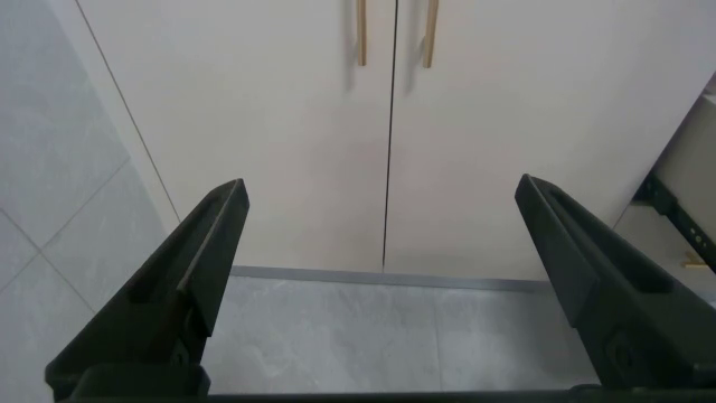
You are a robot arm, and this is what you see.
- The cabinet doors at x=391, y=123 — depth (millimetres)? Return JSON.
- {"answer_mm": 527}
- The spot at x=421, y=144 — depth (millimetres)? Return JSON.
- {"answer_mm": 548}
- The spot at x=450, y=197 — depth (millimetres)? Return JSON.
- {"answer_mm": 617}
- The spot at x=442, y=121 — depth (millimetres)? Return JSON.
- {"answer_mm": 517}
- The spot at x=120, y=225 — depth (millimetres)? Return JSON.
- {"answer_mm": 592}
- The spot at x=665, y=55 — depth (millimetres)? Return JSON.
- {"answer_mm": 433}
